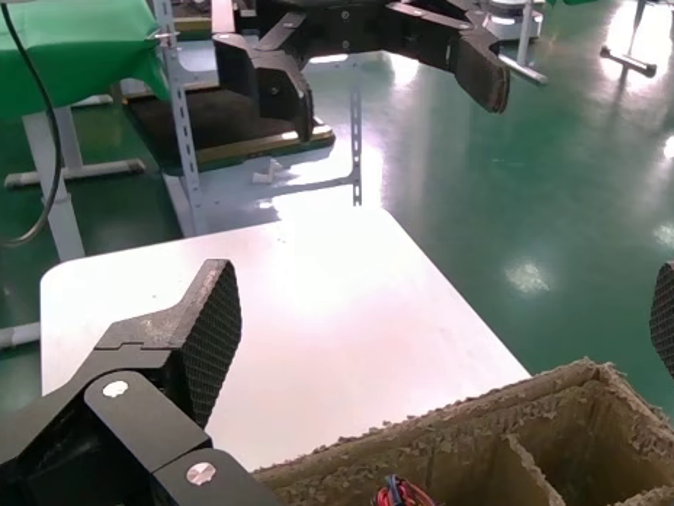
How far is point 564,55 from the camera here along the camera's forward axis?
3.77 m

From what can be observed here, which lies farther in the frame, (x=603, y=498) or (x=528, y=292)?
(x=528, y=292)

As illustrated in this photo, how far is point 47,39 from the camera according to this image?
1.41 metres

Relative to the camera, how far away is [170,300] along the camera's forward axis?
98.1cm

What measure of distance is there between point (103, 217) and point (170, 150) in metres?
0.81

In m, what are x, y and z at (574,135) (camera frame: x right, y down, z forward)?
(1.113, -0.548, 2.860)

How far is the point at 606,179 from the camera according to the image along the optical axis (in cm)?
253.1

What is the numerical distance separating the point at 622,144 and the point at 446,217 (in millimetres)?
1045

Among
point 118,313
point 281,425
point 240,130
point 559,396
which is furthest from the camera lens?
point 240,130

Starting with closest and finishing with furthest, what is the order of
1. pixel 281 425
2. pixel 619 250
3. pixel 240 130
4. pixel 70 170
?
pixel 281 425
pixel 240 130
pixel 619 250
pixel 70 170

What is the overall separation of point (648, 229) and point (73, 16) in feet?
6.40

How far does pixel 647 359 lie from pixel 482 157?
126.2cm

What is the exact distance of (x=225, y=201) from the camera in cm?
179.5

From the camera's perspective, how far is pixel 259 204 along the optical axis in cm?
182.6

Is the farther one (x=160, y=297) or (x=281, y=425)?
(x=160, y=297)

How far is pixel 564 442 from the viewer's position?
1.507 feet

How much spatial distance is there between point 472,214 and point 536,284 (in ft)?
1.48

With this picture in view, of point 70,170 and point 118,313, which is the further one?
point 70,170

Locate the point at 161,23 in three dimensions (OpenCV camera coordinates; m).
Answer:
(-0.406, -0.538, 1.523)

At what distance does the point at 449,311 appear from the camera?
902 mm

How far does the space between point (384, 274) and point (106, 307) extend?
413 mm

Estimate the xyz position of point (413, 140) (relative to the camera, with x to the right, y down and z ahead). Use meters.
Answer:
(0.357, -0.520, 2.901)

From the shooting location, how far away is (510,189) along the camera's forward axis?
2.49 metres
